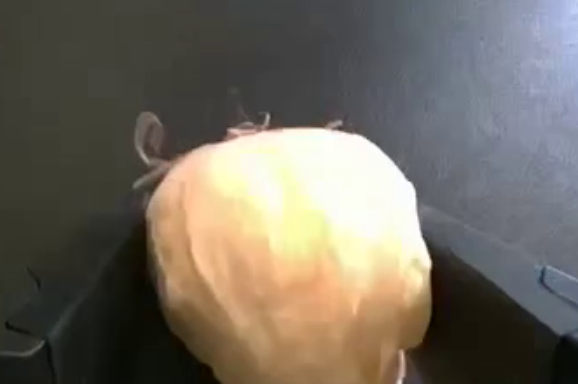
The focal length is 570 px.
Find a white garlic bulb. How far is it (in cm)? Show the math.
Pixel: (289, 262)
Opposite edges: (154, 285), (430, 285)
Size in pixels = 430 − 154 = 276 px
Physical size ≈ 4.1 cm
Distance = focal length × physical size ÷ size in pixels = 570 × 4.1 ÷ 276 = 8.5 cm
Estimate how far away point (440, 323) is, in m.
0.085
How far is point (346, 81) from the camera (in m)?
0.139
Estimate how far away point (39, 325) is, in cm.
6.1
